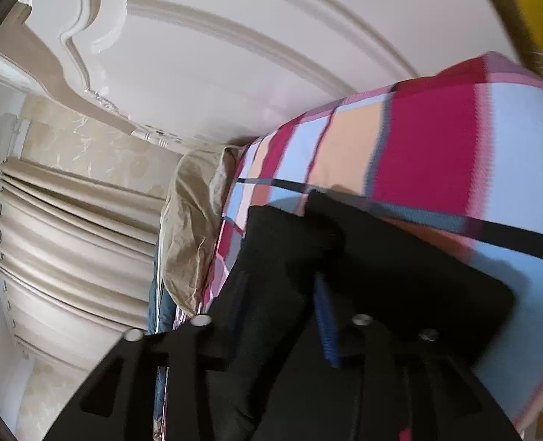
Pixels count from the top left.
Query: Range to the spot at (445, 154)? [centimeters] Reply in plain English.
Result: Approximately 7.2 cm.
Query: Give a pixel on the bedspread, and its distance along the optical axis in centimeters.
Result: (430, 146), 7.9 cm
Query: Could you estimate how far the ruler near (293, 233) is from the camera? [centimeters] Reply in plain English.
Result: I can't answer that: there isn't a ruler in the photo.
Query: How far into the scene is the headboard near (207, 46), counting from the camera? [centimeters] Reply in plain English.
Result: Its depth is about 14.8 cm.
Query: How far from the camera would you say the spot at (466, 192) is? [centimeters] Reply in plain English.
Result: 6.0 cm.
